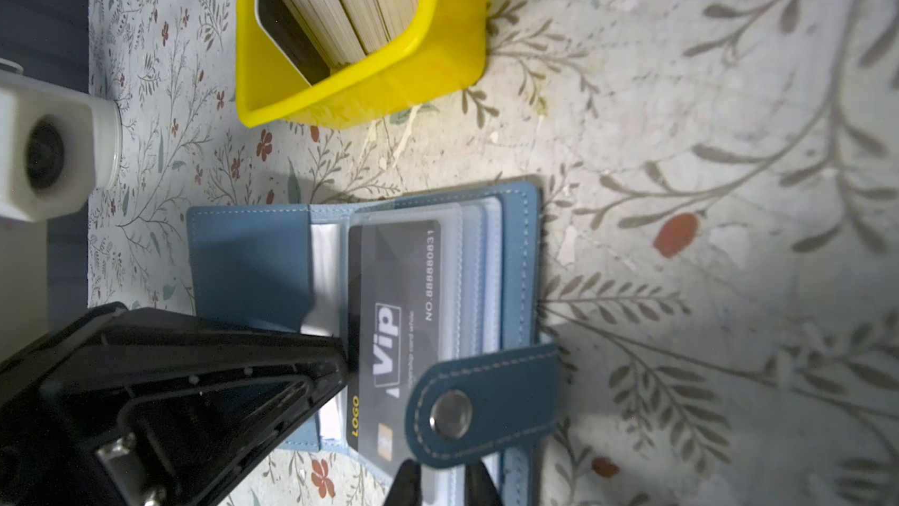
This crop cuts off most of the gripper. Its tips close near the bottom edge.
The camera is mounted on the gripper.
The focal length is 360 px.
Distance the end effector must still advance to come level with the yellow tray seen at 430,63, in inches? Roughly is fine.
2 inches
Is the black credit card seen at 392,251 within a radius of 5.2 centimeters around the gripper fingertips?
No
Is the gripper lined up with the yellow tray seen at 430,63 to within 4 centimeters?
No
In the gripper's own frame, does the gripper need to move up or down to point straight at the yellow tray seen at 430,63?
Up
